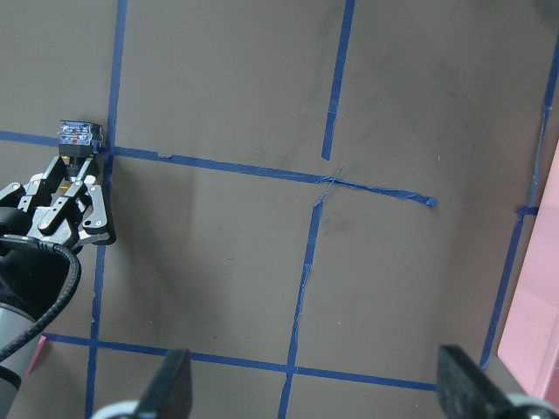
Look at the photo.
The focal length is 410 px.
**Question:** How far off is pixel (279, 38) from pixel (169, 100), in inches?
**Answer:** That's roughly 5 inches.

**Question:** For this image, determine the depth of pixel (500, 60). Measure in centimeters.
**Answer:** Depth: 44 centimeters.

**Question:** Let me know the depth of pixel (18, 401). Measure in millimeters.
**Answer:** The camera is 506 millimeters from pixel (18, 401).

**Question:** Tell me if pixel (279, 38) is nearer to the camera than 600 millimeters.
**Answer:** Yes

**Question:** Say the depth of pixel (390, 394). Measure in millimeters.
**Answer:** Somewhere near 506 millimeters.

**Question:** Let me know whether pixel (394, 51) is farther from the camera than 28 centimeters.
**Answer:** Yes

